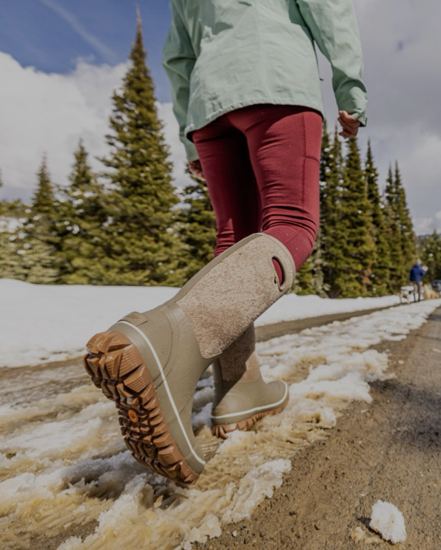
In this picture, how far from the camera is the ice chunk at (388, 522)?
a) 17.1 cm
b) 33.2 cm
c) 64.7 cm
-> c
